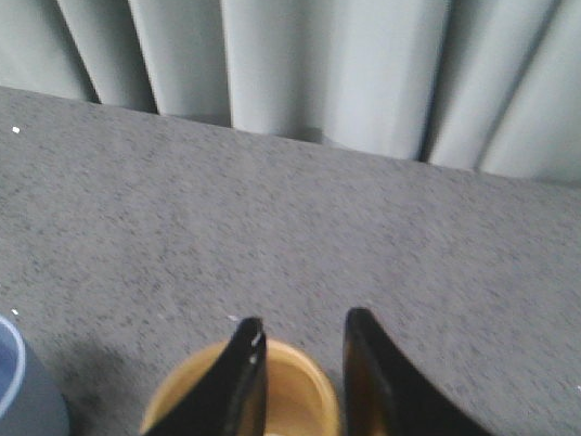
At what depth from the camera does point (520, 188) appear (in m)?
0.47

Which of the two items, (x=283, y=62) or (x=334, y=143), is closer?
(x=283, y=62)

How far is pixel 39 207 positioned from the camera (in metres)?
0.47

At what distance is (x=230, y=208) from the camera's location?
46.6 cm

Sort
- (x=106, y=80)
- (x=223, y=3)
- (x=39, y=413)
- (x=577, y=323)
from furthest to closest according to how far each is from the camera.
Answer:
(x=106, y=80)
(x=223, y=3)
(x=577, y=323)
(x=39, y=413)

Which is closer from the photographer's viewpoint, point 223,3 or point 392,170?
point 223,3

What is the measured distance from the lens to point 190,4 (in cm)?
47.2

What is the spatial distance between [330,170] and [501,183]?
15.3 cm

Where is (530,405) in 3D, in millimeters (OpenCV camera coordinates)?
(158, 123, 353)

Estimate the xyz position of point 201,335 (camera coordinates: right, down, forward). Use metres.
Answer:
(-0.064, 0.085, 0.389)

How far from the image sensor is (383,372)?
8.6cm

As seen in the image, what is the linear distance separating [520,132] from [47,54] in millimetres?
448

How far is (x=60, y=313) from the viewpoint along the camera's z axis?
1.327 feet

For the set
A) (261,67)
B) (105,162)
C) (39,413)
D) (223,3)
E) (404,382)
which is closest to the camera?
(404,382)

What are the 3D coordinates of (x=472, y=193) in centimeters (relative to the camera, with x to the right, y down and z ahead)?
(16.0, -2.2, 46.9)

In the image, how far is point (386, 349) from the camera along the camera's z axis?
93mm

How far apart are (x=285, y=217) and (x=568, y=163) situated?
0.844 feet

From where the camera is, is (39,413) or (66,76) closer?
(39,413)

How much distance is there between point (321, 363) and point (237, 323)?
2.68 inches

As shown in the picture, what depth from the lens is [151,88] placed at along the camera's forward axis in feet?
1.88

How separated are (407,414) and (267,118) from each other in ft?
1.52

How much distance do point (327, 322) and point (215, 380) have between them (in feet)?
1.03

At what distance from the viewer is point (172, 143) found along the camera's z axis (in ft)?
1.70
